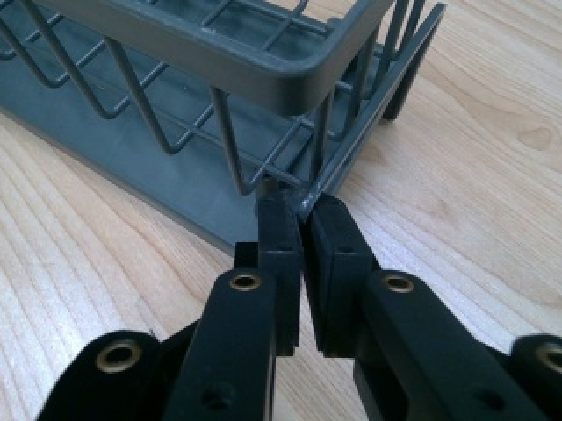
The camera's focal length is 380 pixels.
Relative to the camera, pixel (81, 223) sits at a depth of 15.3 cm.
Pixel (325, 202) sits 10.2 cm from the camera.
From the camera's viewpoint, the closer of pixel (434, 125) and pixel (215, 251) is pixel (215, 251).
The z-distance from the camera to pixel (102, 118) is 16.4 cm.
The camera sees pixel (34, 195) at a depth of 16.0 cm.
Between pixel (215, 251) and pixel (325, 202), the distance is 6.1 cm.
